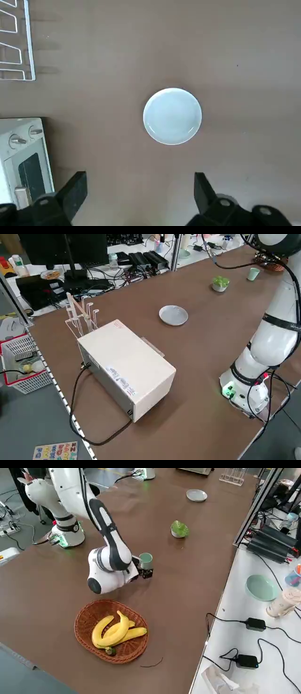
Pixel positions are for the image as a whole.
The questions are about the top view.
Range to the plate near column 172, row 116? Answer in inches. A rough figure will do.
About 23 in.
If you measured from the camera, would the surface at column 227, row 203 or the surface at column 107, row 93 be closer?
The surface at column 227, row 203.
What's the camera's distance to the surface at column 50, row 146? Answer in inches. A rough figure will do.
About 25 in.
